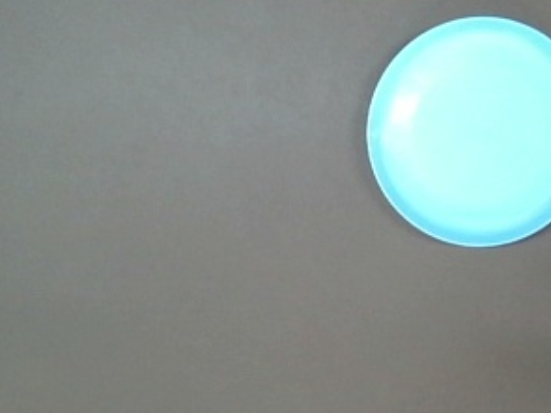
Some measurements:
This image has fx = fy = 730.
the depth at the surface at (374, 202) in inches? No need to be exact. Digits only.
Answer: 24
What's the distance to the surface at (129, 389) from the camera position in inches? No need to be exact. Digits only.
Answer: 27
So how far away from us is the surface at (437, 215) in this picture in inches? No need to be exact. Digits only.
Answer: 24
